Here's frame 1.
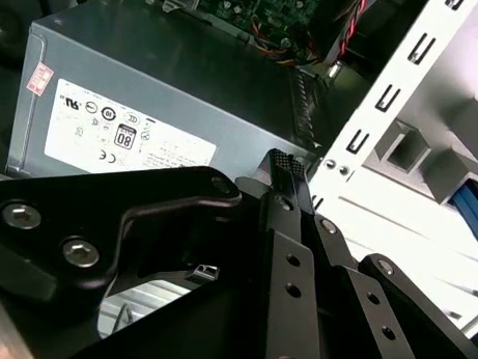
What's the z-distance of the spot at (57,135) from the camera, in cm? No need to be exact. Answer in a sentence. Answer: It's roughly 20 centimeters from the lens.
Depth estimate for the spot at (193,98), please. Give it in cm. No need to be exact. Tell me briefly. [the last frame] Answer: Roughly 19 centimeters from the viewpoint.
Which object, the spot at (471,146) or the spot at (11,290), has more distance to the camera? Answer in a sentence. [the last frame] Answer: I think the spot at (471,146).
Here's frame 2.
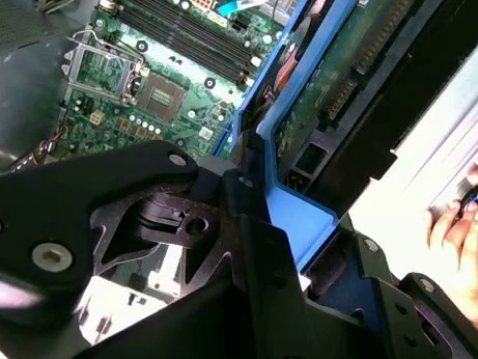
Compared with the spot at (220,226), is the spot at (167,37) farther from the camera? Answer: Yes
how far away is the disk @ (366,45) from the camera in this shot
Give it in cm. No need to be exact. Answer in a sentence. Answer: The depth is 12 centimeters.
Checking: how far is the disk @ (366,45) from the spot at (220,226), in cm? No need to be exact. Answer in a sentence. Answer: My estimate is 7 centimeters.
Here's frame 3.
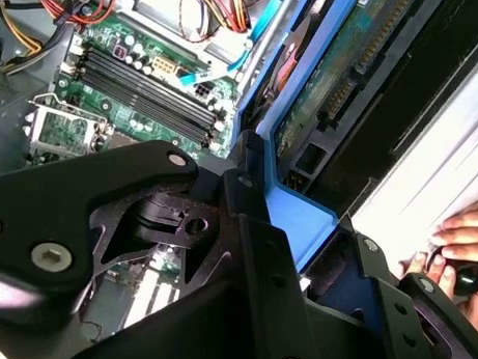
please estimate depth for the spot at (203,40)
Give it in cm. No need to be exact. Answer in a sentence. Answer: I'd say 37 centimeters.
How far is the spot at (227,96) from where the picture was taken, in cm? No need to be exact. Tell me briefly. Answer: Maybe 39 centimeters.
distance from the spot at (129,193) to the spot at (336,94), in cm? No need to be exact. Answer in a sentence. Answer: It comes to 7 centimeters.
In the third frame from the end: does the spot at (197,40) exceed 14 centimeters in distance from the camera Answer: Yes
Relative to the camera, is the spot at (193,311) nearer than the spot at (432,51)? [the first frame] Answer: Yes
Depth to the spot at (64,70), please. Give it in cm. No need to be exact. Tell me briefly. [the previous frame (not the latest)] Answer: About 40 centimeters.
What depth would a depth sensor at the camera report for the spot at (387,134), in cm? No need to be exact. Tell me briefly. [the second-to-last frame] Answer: Depth: 12 centimeters.
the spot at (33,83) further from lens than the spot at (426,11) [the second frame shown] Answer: Yes
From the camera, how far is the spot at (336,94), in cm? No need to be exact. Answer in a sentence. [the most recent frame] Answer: It's about 13 centimeters away.
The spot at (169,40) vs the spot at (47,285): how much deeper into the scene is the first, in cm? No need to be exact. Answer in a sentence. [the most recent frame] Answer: The spot at (169,40) is farther by 32 centimeters.
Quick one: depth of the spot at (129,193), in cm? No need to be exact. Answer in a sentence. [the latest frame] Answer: It's about 9 centimeters away.
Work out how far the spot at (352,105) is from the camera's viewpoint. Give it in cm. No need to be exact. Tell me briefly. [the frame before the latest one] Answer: Approximately 12 centimeters.
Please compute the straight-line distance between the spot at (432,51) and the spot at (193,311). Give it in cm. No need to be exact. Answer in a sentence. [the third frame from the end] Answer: My estimate is 14 centimeters.
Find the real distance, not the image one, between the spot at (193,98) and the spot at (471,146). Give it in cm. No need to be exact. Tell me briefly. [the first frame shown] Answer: Straight line: 23 centimeters.
